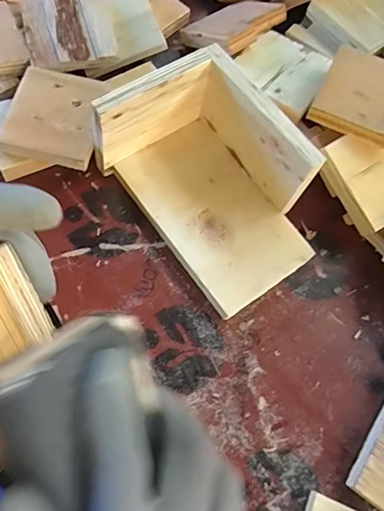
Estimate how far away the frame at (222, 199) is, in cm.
38.0
